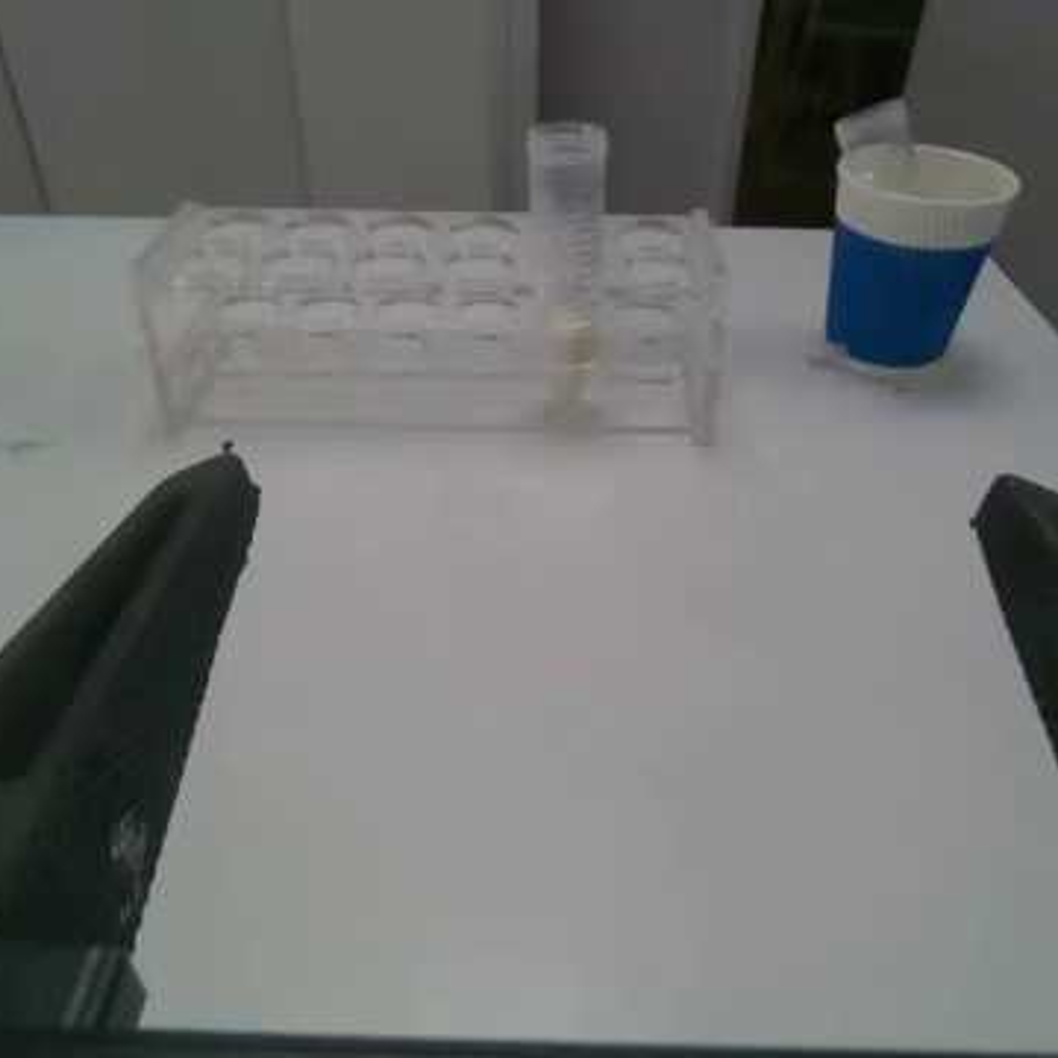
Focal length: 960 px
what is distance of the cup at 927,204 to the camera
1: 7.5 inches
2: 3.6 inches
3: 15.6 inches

3

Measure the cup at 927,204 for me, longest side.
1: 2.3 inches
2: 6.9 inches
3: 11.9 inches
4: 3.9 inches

4

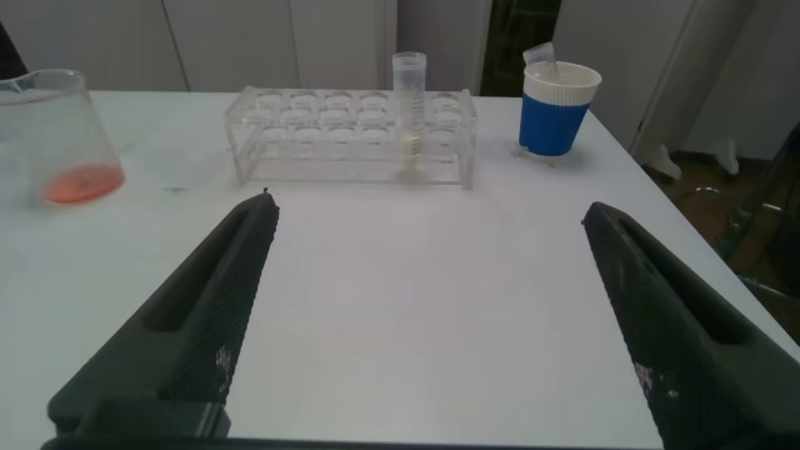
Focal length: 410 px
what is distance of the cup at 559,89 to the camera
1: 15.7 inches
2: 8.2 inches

1

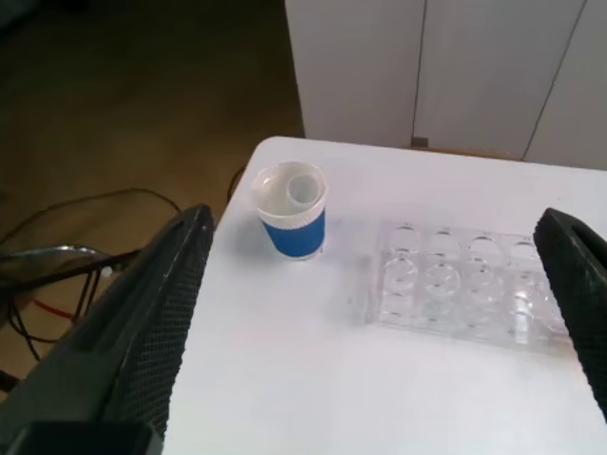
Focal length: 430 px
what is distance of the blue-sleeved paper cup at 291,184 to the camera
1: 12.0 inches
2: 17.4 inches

2

